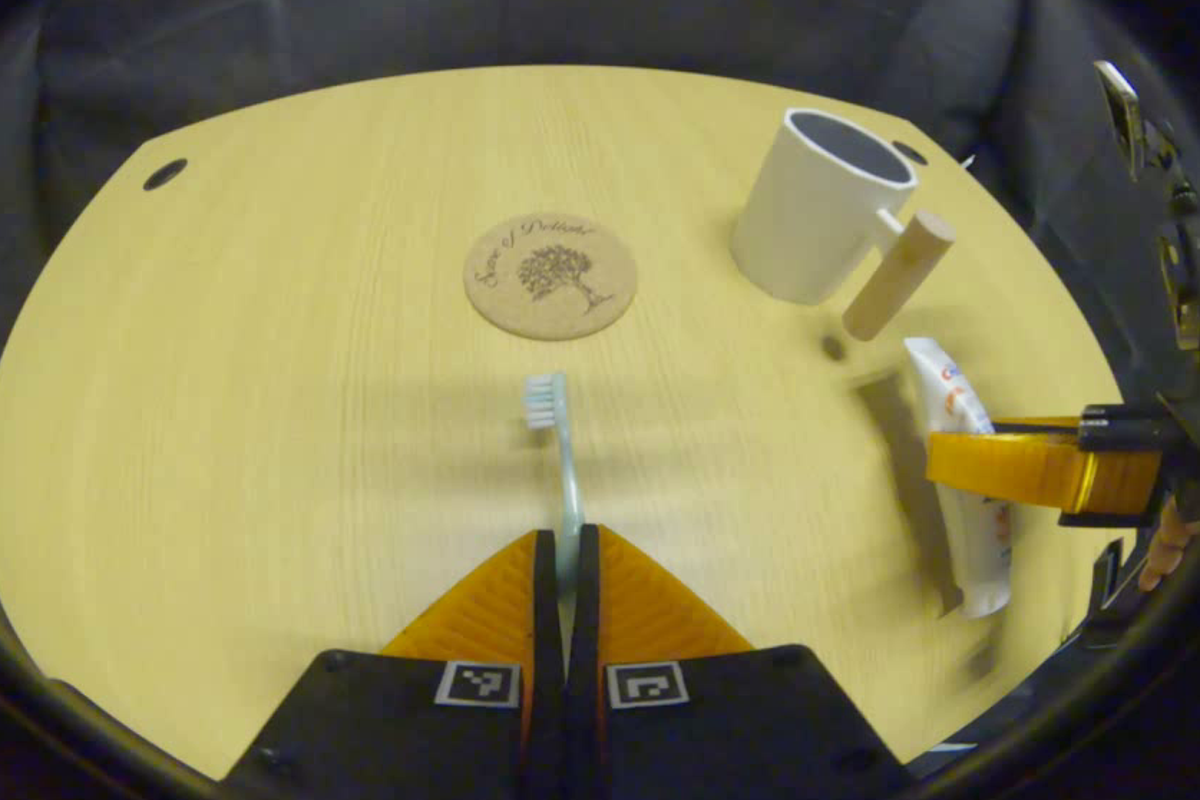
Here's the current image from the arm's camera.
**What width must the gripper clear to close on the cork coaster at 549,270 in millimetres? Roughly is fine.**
92 mm

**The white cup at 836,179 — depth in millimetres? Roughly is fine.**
164 mm

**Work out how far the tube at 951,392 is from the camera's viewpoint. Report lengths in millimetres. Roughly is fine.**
138 mm

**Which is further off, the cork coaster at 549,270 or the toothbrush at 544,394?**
the cork coaster

